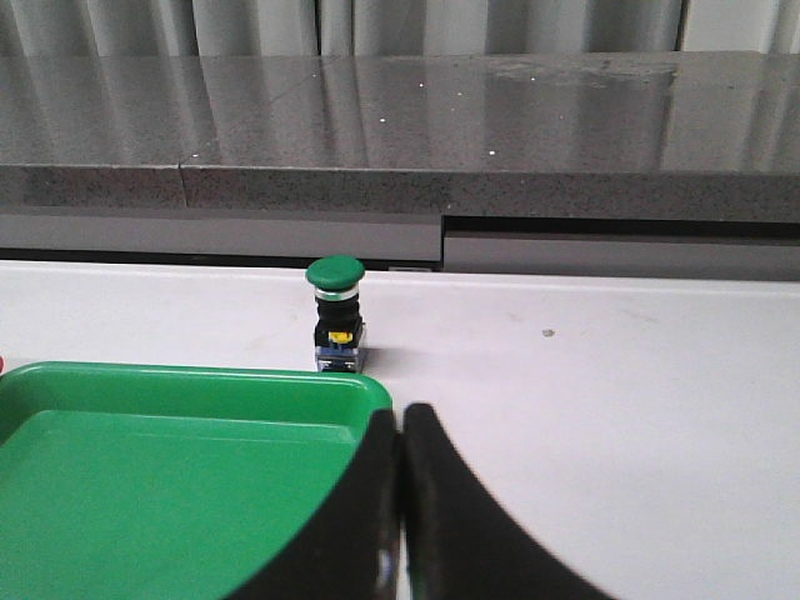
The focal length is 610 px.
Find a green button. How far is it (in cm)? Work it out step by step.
Location: (334, 274)
Opposite edges: (306, 273), (364, 273)
Span in the image = 364 - 306 = 58 px
Actual span ≈ 3.7 cm
Depth = focal length * actual span / span in the image = 610 * 3.7 / 58 = 38.9 cm
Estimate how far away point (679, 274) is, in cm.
53.5
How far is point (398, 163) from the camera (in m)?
0.52
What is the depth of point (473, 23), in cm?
94.1
